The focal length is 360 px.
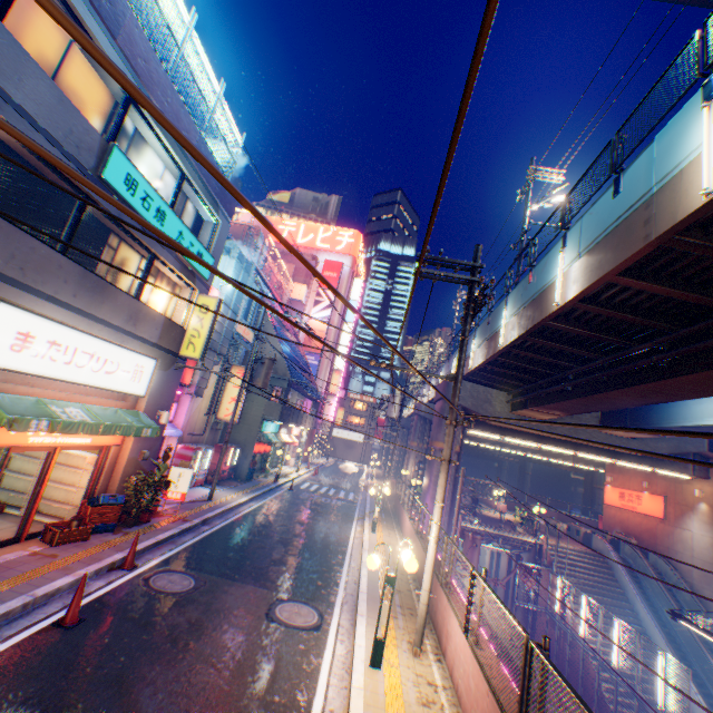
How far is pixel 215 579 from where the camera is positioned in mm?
9547

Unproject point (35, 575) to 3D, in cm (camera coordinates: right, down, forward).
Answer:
(-681, 464, 755)

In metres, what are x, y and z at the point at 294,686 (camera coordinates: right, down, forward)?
(-1.09, 5.83, 6.29)

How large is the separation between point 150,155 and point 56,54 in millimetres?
3206

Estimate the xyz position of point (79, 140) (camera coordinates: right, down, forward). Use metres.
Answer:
(-6.14, -4.78, 7.91)

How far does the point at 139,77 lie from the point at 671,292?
14.4 m

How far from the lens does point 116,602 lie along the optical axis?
300 inches

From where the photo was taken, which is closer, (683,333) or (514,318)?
(683,333)

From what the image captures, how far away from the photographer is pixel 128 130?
32.4ft

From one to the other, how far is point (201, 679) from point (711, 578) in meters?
29.3

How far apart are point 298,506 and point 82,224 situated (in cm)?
1677

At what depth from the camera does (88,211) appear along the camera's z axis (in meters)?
9.19

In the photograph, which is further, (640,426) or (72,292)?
(640,426)

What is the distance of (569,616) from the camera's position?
1980 cm

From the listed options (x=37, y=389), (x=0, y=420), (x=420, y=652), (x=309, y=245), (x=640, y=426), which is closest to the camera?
(x=0, y=420)

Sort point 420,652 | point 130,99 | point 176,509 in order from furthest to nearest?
point 176,509 > point 130,99 > point 420,652

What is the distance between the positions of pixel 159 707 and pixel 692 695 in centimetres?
2425

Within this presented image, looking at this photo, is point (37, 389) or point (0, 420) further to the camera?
point (37, 389)

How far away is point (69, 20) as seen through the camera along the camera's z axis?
0.98 m

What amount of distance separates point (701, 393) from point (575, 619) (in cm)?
1593

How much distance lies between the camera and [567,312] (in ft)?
39.1

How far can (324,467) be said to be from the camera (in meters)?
45.4

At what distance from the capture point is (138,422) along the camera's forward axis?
11.1 metres
